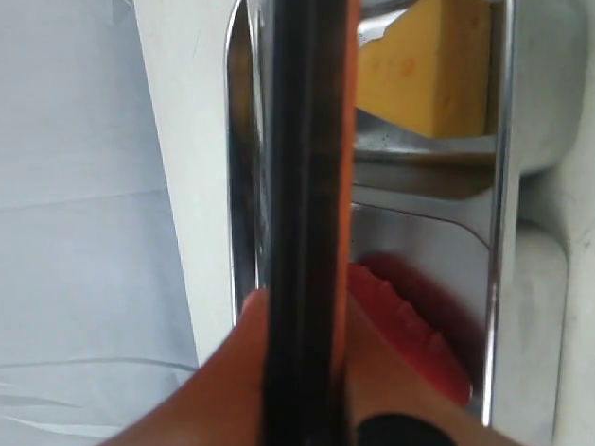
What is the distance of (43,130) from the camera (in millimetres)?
493

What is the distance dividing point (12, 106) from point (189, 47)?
0.731 ft

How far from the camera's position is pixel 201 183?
0.398 m

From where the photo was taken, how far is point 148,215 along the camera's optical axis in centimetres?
54.7

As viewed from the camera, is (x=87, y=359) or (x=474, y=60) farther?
(x=87, y=359)

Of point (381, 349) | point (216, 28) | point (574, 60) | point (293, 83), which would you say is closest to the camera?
point (293, 83)

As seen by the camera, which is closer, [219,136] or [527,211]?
[527,211]

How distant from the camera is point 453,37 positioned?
0.144 m

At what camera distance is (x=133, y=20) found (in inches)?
22.39

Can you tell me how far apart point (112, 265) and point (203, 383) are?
0.478 m

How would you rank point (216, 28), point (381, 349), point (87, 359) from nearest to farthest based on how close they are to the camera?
point (381, 349), point (216, 28), point (87, 359)

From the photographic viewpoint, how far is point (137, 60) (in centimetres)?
56.3

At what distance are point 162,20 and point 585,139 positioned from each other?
397 millimetres

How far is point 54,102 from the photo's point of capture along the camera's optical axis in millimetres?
503

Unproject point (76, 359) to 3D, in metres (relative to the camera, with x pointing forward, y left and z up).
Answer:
(0.485, 0.225, -0.139)

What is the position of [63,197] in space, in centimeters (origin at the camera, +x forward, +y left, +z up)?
(49.6, 24.7, 2.7)

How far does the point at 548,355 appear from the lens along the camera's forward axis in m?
0.161

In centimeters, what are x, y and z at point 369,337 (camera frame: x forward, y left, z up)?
(9.2, -1.4, -2.2)

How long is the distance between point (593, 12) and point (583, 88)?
0.022 metres

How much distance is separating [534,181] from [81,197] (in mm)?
468

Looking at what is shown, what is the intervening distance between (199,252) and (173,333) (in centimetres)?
17.3

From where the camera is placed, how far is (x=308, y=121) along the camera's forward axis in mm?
60
